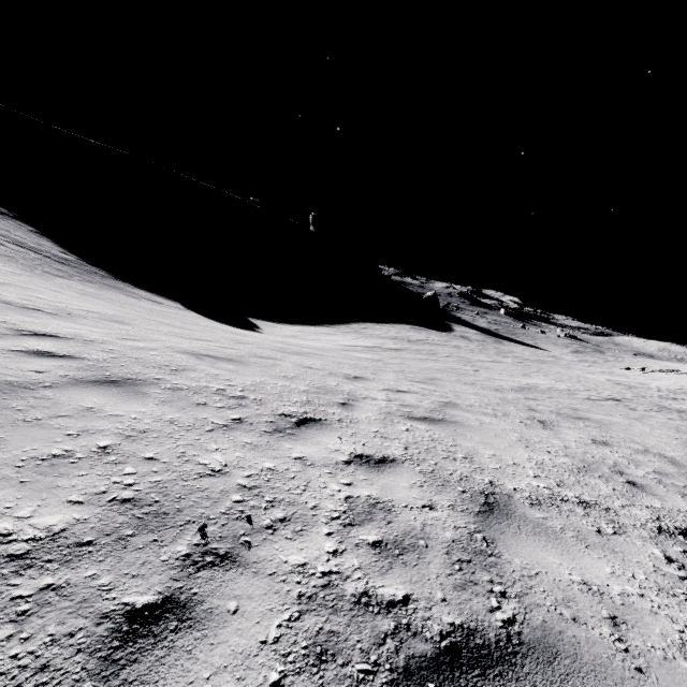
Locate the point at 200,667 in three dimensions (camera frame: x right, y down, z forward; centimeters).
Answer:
(-54, 122, 129)

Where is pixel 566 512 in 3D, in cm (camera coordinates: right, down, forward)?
(217, 165, 335)

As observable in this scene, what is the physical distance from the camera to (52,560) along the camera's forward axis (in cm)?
155

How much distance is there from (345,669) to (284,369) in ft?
18.7

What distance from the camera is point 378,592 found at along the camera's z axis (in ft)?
6.05

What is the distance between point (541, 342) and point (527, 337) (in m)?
3.78

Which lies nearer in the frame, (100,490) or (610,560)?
(100,490)

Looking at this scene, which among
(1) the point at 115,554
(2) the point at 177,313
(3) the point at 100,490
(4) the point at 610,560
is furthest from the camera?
(2) the point at 177,313

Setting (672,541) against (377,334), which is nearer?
(672,541)

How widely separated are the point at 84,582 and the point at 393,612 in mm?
1439

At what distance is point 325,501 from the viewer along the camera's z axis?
2564 millimetres

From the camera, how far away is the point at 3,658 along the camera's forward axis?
117cm

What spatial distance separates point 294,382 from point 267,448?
287 cm

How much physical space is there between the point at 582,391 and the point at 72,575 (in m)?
18.7

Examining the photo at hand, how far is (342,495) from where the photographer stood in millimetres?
2707

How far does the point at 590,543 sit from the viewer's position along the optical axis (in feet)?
9.43

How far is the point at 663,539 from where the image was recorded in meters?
3.27

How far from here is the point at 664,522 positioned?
3684mm

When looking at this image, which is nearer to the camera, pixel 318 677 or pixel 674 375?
pixel 318 677

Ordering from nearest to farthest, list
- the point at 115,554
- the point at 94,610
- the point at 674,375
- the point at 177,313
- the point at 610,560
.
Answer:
the point at 94,610 → the point at 115,554 → the point at 610,560 → the point at 177,313 → the point at 674,375

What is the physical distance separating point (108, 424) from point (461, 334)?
183ft

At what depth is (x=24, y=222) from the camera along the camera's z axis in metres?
29.1

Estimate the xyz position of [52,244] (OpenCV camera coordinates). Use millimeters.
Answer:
(-23133, -7881, 27266)
